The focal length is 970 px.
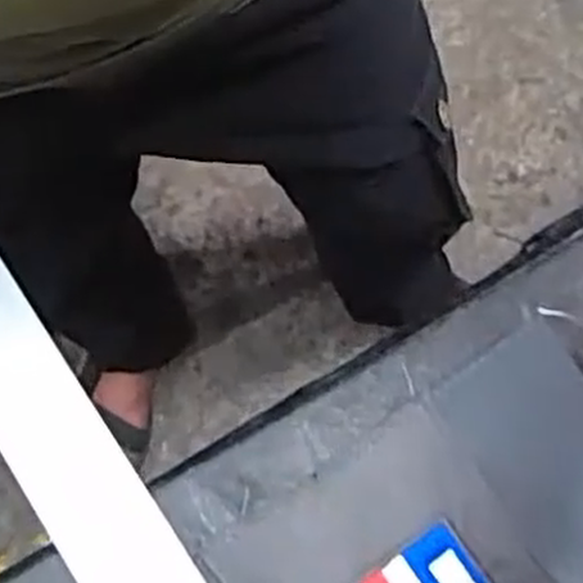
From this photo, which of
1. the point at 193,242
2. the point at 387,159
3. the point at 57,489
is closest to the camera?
the point at 57,489

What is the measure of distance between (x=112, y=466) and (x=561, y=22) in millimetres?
1244

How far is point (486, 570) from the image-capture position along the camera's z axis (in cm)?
29.7

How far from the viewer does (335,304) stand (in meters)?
1.244

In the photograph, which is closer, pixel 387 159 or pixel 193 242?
pixel 387 159

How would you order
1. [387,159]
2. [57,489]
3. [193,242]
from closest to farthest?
[57,489] → [387,159] → [193,242]

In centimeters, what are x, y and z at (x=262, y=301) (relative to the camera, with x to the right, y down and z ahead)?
(-3.7, 1.2, 124.0)

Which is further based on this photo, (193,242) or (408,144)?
(193,242)

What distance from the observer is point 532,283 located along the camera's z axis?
1.070ft

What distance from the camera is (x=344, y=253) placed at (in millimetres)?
944

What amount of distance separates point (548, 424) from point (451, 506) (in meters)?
0.041

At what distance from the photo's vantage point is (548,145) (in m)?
1.341

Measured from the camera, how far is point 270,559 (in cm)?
29.5

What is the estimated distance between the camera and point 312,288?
1.248 m

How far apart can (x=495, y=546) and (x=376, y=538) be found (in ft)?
0.116

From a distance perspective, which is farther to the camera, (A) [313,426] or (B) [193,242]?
(B) [193,242]

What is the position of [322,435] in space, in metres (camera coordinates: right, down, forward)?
(0.010, 0.045, 0.307)

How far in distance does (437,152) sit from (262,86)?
5.21 inches

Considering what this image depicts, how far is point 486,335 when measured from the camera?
316 mm

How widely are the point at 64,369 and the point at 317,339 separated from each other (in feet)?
3.036

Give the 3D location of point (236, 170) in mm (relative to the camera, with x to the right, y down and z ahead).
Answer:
(-74, -163, 1301)

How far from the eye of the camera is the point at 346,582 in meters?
0.294

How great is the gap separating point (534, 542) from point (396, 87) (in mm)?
368
